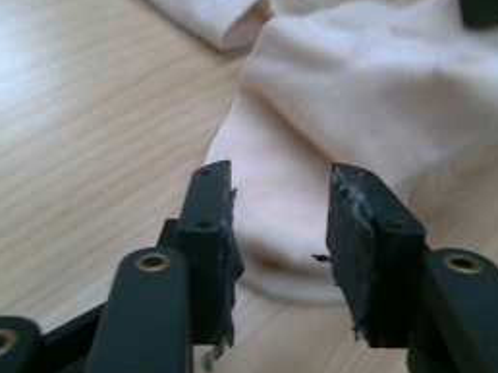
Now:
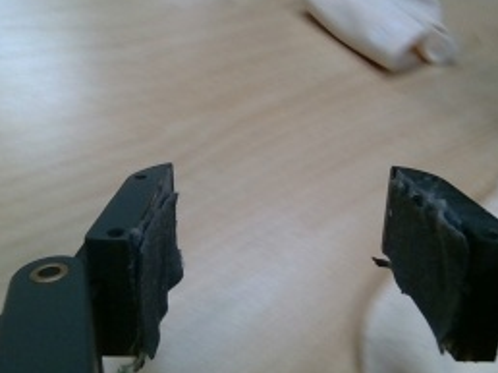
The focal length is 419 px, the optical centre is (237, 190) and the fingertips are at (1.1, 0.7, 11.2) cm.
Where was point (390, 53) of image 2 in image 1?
[220, 29]
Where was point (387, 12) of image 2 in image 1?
out of view
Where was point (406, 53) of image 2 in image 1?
[239, 26]
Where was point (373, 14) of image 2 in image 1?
out of view
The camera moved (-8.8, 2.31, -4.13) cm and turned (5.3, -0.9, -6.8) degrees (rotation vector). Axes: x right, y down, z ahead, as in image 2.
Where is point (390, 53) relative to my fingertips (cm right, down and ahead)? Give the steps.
Same point in image 1: (220, 29)
Lens distortion: small
Without the rotation = (220, 29) rotated by (-5.3, 0.9, 6.8) degrees = (243, 72)
Shift in x = 243 − 390 = -147 px
Pixels from centre = 243 − 237 = 6 px
Depth = (focal length × move right − pixels from centre × move ahead) / shift = (419 × (-8.8) − 6 × (-4.13)) / (-147) = (-3687.2 − (-24.78)) / (-147) = -3662.42 / (-147) = 24.9 cm
Right of the camera = (x − centre x) × depth / focal length = (390 − 237) × 24.9 / 419 = 9.1 cm
Down from the camera = (y − centre y) × depth / focal length = (53 − 190) × 24.9 / 419 = -8.1 cm
From the fingertips = (right, down, depth) − fingertips = (9.1, -8.1, 24.9) − (1.1, 0.7, 11.2) = (8.0, -8.8, 13.7) cm
Is that point where the fingertips would close? no
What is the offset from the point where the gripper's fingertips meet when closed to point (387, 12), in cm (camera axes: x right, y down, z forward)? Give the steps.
Same point in image 1: out of view, so can't triangulate
Depth ≈ 25.9 cm
Right of the camera = (x − centre x) × depth / focal length = (387 − 237) × 25.9 / 419 = 9.3 cm
Down from the camera = (y − centre y) × depth / focal length = (12 − 190) × 25.9 / 419 = -11.0 cm
From the fingertips = (right, down, depth) − fingertips = (9.3, -11.0, 25.9) − (1.1, 0.7, 11.2) = (8.2, -11.7, 14.7) cm
Is that point where the fingertips would close? no
